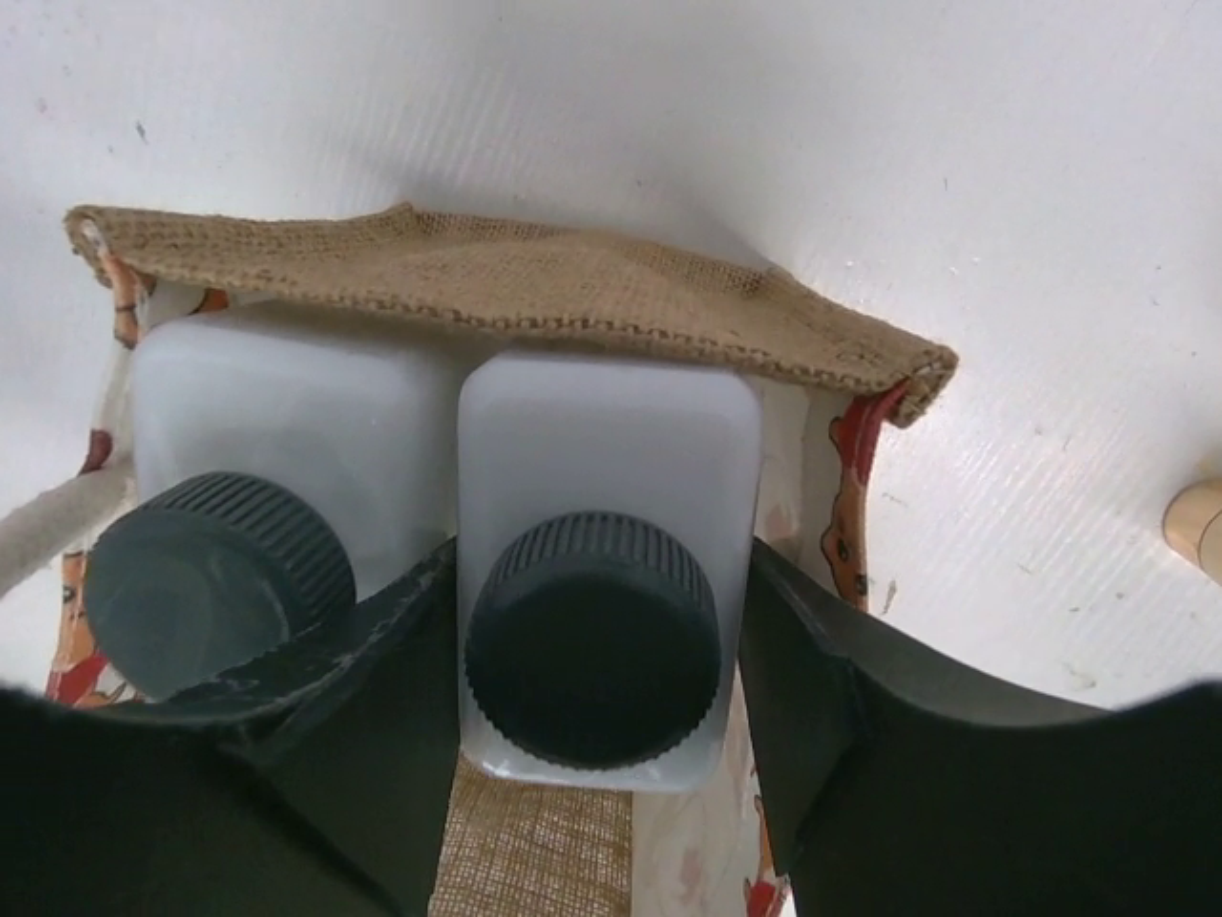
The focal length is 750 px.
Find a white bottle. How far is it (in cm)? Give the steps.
Location: (608, 472)
Edge pixels: (458, 563), (744, 582)
Size in pixels = √((744 − 458)² + (582 − 563)²) = 287 px
Physical size ≈ 4.3 cm
Depth = focal length × physical size ÷ size in pixels = 750 × 4.3 ÷ 287 = 11.2 cm
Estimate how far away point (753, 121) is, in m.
0.238
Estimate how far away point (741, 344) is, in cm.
11.4
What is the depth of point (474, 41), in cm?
23.7
